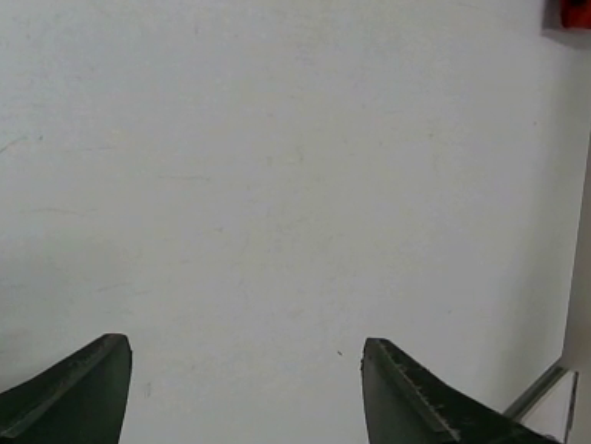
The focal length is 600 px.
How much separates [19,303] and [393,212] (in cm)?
25.0

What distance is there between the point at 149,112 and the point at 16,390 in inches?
5.98

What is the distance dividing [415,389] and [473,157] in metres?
0.40

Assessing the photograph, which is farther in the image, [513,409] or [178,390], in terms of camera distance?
[513,409]

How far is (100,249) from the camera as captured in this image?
8.80 inches

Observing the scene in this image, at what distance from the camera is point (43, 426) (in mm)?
91

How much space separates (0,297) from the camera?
0.20 meters

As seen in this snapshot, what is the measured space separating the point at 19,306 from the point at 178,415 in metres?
0.10

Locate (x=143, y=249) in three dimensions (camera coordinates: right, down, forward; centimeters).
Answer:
(-6.1, 1.1, 24.0)

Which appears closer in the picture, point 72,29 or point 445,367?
point 72,29

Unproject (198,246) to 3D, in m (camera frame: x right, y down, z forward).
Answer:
(-0.042, 0.011, 0.263)

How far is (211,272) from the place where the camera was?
0.888ft

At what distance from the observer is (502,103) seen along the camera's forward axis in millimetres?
506

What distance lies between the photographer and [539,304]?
67.7 cm

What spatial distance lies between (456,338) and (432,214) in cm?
12.9

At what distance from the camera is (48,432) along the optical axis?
93mm

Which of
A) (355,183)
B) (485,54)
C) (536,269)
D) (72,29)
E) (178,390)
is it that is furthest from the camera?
(536,269)

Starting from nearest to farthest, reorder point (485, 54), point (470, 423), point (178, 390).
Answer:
point (470, 423) → point (178, 390) → point (485, 54)

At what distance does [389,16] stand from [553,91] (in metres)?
0.31

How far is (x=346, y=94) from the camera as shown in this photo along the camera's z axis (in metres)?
0.34

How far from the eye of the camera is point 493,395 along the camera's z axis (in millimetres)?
603

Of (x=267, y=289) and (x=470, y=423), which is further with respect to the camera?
(x=267, y=289)

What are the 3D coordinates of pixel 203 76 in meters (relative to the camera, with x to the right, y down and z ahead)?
(-0.038, -0.060, 0.254)
